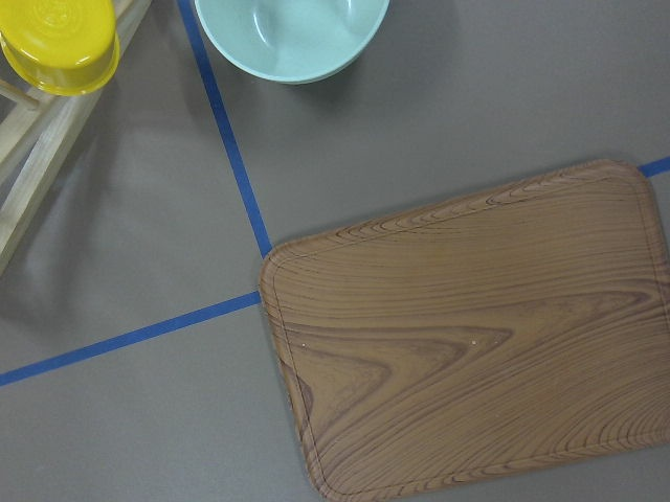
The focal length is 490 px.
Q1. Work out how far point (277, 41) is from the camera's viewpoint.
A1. Point (277, 41) sits about 37.5 cm away.

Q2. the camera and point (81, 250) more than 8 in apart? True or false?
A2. true

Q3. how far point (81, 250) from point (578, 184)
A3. Roughly 39.8 cm.

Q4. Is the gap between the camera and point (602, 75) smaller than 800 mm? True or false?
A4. true

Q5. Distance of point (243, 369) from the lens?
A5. Around 39.7 cm.

